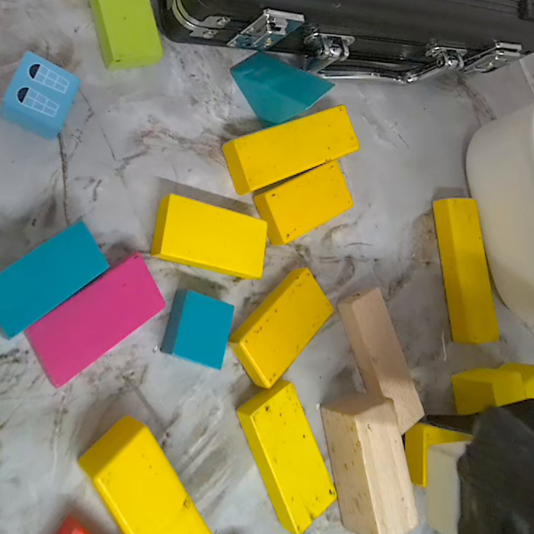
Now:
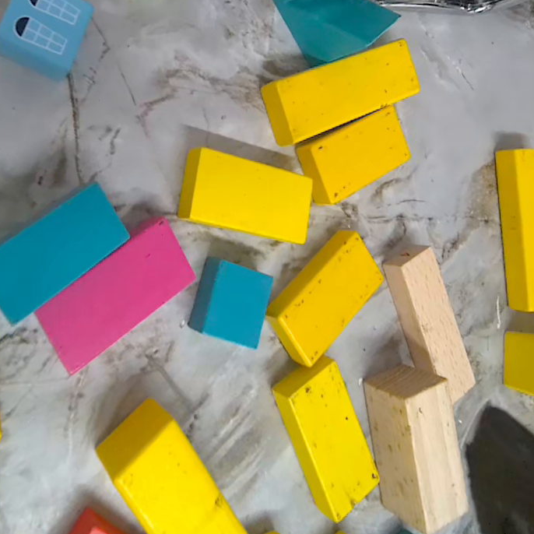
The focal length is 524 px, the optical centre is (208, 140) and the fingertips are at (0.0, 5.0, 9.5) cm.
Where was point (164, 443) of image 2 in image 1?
[137, 446]
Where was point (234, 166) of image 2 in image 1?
[199, 210]
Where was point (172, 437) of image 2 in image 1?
[145, 442]
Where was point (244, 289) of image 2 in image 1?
[208, 316]
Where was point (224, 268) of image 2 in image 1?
[191, 297]
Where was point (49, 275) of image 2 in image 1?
[40, 298]
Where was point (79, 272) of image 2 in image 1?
[66, 296]
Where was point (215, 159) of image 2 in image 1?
[182, 203]
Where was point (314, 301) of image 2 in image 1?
[271, 328]
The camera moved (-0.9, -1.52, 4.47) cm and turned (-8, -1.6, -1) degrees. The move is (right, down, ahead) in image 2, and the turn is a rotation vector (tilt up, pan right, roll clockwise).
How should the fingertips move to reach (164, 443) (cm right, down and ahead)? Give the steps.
Same point in image 1: (137, 446)
Lens distortion: small
Without the rotation = (137, 446) rotated by (8, 1.6, 1) degrees = (152, 353)
Parallax in y = 353 - 443 = -90 px
Pixels from centre = 353 - 140 = 213 px
Depth = (focal length * move down - pixels from centre * move ahead) / parallax = (524 * (-1.52) - 213 * 4.47) / (-90) = (-796.48 - 952.11) / (-90) = -1748.59 / (-90) = 19.4 cm
Right of the camera ~ -1.6 cm
Down from the camera ~ 10.5 cm
From the fingertips = (right, down, depth) - fingertips = (-1.6, 10.5, 19.4) - (0.0, 5.0, 9.5) = (-1.6, 5.5, 9.9) cm
Between the fingers? no
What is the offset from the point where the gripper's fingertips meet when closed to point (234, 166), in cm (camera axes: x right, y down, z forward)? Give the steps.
Same point in image 1: (199, 210)
Lens distortion: small, but non-square pixels can throw off triangulation
Depth by eye ~ 23.2 cm
Right of the camera = (x - centre x) * depth / focal length = (234 - 208) * 23.2 / 524 = 1.2 cm
Down from the camera = (y - centre y) * depth / focal length = (166 - 140) * 23.2 / 524 = 1.2 cm
From the fingertips = (right, down, depth) - fingertips = (1.2, 1.2, 23.2) - (0.0, 5.0, 9.5) = (1.2, -3.8, 13.7) cm
Between the fingers? no
